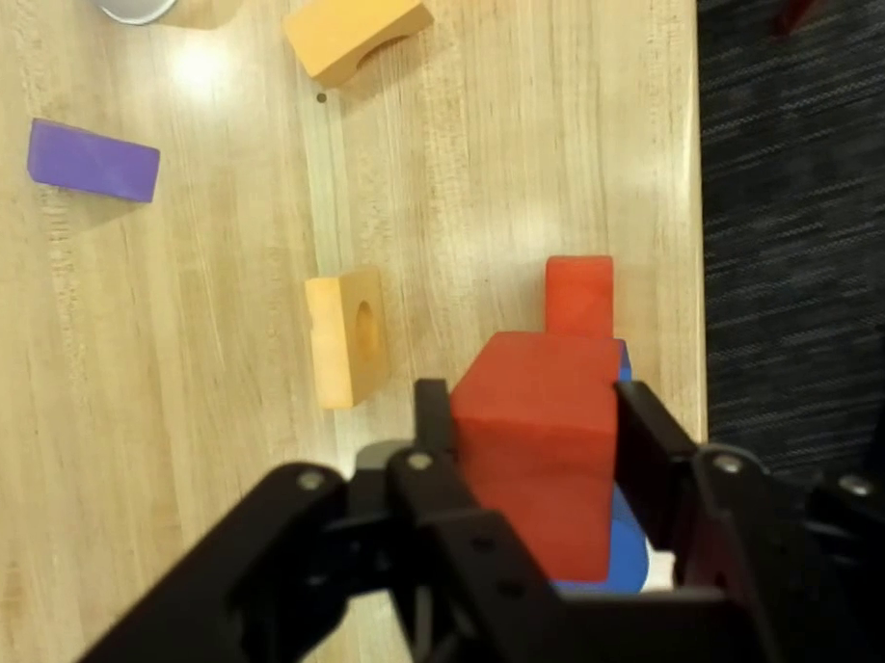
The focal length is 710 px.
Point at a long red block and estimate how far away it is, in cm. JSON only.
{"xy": [578, 294], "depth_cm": 38.7}
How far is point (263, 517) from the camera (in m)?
0.106
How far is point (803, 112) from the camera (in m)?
1.243
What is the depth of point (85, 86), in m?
0.495
